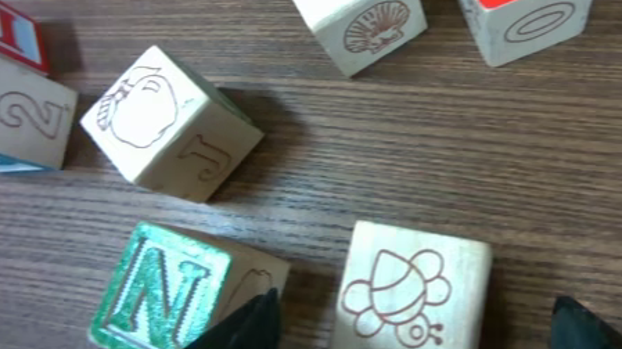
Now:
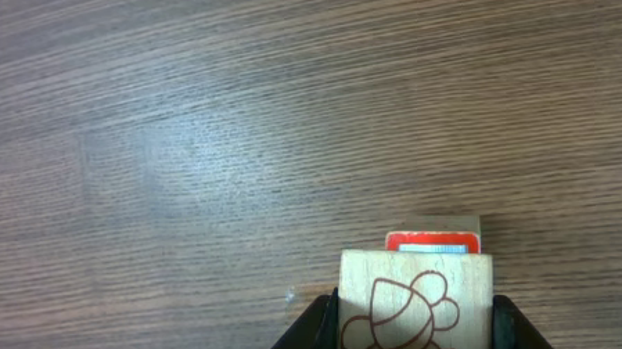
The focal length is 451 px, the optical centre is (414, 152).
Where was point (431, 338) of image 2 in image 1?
moved
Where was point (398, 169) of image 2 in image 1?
out of view
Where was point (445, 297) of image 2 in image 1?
moved
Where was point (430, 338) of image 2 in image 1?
moved
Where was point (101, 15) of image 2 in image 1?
out of view
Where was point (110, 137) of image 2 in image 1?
out of view
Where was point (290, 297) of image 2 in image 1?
out of view
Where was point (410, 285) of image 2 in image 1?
moved
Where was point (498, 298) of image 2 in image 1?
on the gripper
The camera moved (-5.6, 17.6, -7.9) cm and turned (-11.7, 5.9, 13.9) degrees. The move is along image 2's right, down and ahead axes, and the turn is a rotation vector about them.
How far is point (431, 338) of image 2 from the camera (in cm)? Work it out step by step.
In image 1: it moved, so can't triangulate
Depth: about 8.8 cm
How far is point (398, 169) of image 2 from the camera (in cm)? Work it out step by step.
In image 1: out of view, so can't triangulate
Depth: about 20.8 cm
